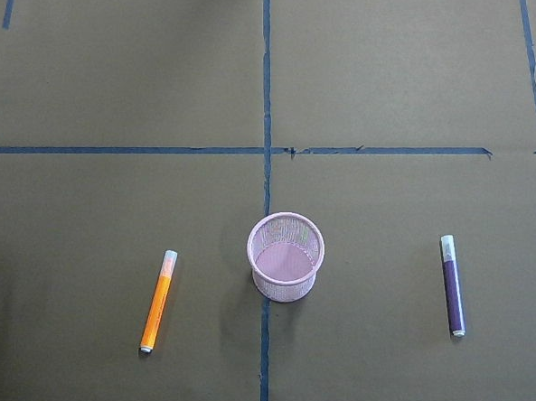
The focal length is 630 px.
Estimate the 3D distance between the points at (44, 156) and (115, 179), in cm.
10.8
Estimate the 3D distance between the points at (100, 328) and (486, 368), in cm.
49.1
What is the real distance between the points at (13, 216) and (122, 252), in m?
0.160
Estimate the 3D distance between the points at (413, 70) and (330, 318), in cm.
40.1
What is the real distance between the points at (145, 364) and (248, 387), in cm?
13.3
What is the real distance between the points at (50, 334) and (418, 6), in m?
0.724
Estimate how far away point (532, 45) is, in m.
0.969
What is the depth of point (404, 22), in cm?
98.1
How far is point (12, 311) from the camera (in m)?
0.816
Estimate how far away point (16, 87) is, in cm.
93.3
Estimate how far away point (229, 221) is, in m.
0.859
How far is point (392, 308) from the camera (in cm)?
81.8
